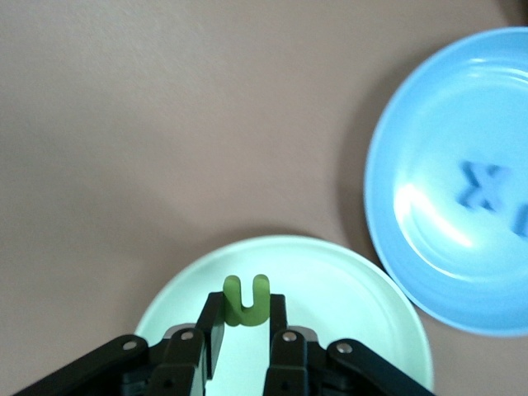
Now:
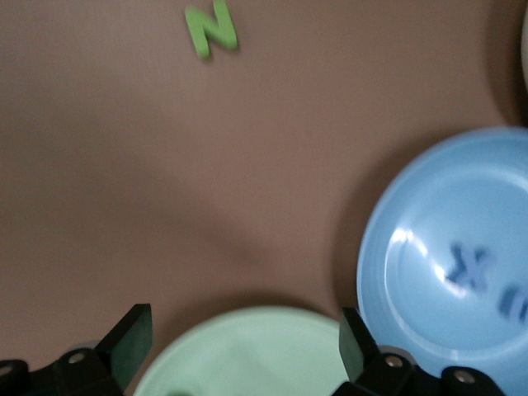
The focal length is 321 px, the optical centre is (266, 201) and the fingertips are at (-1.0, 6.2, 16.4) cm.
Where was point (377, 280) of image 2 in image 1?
[387, 211]
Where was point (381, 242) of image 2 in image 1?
[387, 173]
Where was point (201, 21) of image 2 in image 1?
out of view
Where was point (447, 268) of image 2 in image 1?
[459, 191]
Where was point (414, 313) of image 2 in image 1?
[427, 244]
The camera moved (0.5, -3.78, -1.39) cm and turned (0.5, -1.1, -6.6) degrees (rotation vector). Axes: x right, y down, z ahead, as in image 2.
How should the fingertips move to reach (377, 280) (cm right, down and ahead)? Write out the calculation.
Match in image 1: (387, 211)
Lens distortion: small
With the camera's turn undone = (387, 211) rotated by (-0.5, 1.1, 6.6) degrees = (392, 228)
Disparity in y = 228 - 280 = -52 px
Pixels from centre = 228 - 201 = 27 px
Depth = (focal length * move down - pixels from centre * move ahead) / disparity = (321 * (-3.78) - 27 * (-1.39)) / (-52) = (-1213.38 - (-37.53)) / (-52) = -1175.85 / (-52) = 22.6 cm
Right of the camera = (x - centre x) * depth / focal length = (377 - 266) * 22.6 / 321 = 7.8 cm
Down from the camera = (y - centre y) * depth / focal length = (280 - 201) * 22.6 / 321 = 5.6 cm
From the fingertips = (right, down, depth) - fingertips = (7.8, 5.6, 22.6) - (-1.0, 6.2, 16.4) = (8.8, -0.6, 6.2) cm
Between the fingers? no
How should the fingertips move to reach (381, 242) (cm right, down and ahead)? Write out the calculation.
Match in image 1: (387, 173)
Lens distortion: small
With the camera's turn undone = (387, 173) rotated by (-0.5, 1.1, 6.6) degrees = (396, 190)
Disparity in y = 190 - 242 = -52 px
Pixels from centre = 190 - 201 = -11 px
Depth = (focal length * move down - pixels from centre * move ahead) / disparity = (321 * (-3.78) - (-11) * (-1.39)) / (-52) = (-1213.38 - 15.29) / (-52) = -1228.67 / (-52) = 23.6 cm
Right of the camera = (x - centre x) * depth / focal length = (381 - 266) * 23.6 / 321 = 8.5 cm
Down from the camera = (y - centre y) * depth / focal length = (242 - 201) * 23.6 / 321 = 3.0 cm
From the fingertips = (right, down, depth) - fingertips = (8.5, 3.0, 23.6) - (-1.0, 6.2, 16.4) = (9.5, -3.2, 7.2) cm
Between the fingers? no
